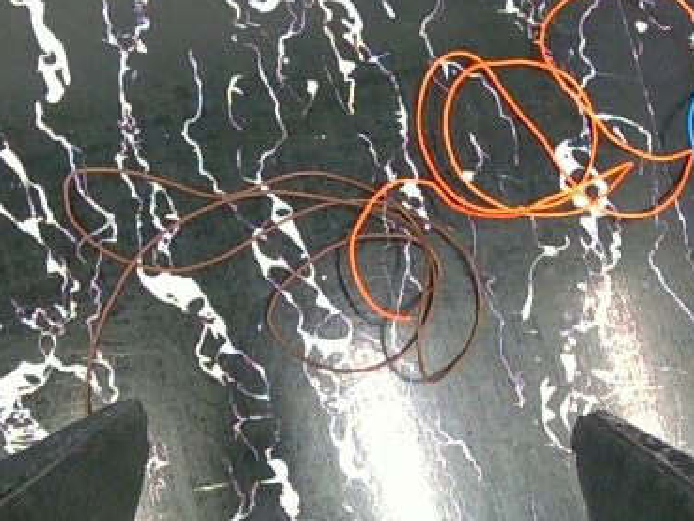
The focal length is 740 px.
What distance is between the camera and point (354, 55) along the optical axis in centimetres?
38.3

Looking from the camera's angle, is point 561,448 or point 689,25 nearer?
point 561,448

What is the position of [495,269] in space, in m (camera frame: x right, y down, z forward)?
(0.076, 0.005, 0.375)

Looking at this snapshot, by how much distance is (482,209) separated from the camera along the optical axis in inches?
14.85

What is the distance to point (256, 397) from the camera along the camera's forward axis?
0.346m

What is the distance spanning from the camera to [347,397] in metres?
0.352

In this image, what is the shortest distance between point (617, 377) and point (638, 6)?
8.11 inches

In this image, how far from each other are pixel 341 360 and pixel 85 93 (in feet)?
0.575

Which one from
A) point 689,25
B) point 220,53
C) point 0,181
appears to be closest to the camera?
point 0,181

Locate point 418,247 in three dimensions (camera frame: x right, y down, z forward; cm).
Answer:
(3.6, -0.6, 37.0)

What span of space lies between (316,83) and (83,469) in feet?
0.960

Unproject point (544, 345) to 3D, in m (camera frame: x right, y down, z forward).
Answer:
(0.102, 0.044, 0.372)

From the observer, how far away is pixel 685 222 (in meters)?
0.396

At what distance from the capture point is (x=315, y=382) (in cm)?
35.1

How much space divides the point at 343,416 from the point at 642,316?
0.552 ft

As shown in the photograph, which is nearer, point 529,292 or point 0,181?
point 0,181

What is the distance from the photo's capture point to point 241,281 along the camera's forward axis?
354 mm

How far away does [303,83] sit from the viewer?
0.376 metres

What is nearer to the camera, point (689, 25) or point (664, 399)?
point (664, 399)

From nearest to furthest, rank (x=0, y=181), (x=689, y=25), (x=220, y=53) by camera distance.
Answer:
(x=0, y=181), (x=220, y=53), (x=689, y=25)

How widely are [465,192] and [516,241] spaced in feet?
0.119

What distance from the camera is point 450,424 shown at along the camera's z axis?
35.7cm

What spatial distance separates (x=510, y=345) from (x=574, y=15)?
0.184m
